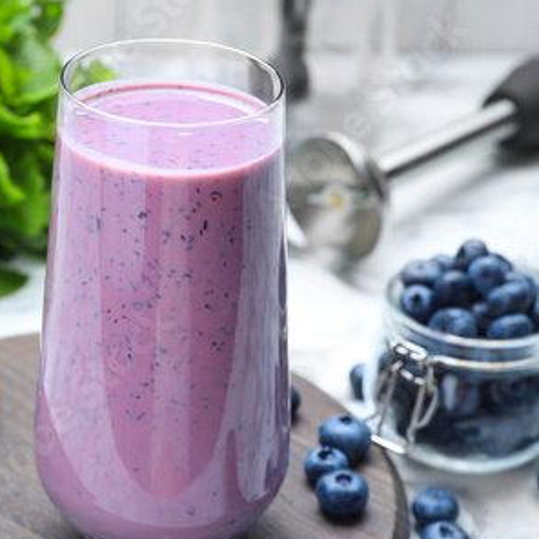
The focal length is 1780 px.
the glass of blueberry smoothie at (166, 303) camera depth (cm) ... 52
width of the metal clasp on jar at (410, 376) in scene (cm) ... 2
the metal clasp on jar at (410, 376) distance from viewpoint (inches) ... 24
